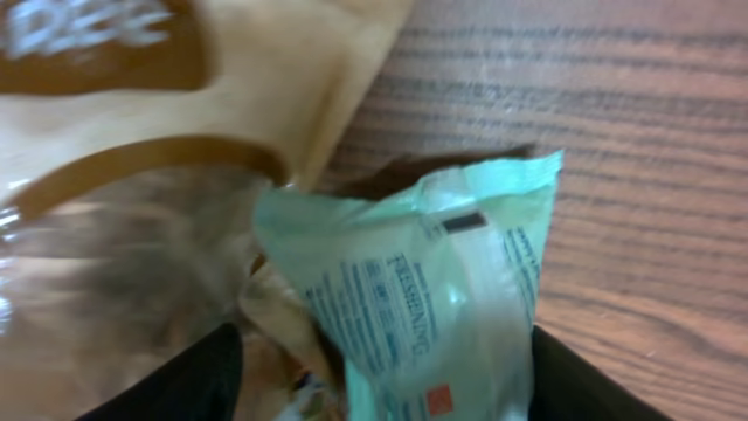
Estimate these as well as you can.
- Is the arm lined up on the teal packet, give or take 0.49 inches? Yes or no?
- no
